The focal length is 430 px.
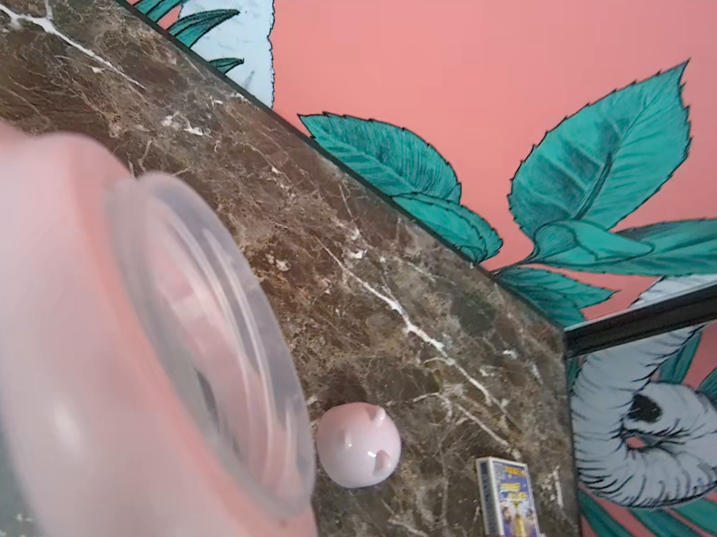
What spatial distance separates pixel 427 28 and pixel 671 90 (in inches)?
9.52

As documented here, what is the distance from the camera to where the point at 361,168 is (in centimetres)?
60.4

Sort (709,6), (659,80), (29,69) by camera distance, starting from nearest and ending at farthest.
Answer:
(29,69) < (709,6) < (659,80)

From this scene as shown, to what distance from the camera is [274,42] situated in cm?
49.2

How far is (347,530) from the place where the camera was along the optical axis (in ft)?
1.192

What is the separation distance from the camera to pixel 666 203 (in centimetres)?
61.3

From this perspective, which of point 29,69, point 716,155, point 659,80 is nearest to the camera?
point 29,69

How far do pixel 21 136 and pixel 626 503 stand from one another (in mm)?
748

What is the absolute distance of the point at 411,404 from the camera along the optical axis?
471mm

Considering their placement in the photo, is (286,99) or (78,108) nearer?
(78,108)

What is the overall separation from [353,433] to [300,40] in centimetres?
39.2

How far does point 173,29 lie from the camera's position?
1.583 feet

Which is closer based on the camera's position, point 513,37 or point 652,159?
point 513,37

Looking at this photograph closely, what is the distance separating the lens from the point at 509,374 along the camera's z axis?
60.1 cm

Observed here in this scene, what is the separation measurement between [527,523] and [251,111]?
506 millimetres

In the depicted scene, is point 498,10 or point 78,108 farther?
point 498,10

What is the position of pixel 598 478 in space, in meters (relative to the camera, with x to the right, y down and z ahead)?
(0.310, 0.268, 0.666)

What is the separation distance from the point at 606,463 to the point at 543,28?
0.524 m

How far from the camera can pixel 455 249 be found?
66.7cm

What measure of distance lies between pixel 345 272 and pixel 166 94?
0.257 m

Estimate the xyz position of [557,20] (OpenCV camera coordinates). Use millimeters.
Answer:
(174, -215, 477)

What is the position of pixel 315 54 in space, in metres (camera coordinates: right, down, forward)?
(-0.054, -0.225, 0.502)

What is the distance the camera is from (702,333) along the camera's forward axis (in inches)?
26.98
